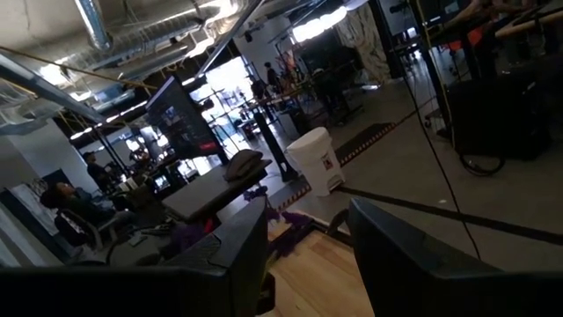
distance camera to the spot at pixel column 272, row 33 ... 5.4 metres.
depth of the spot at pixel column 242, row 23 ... 4.8 metres.
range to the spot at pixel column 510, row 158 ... 2.1 metres.
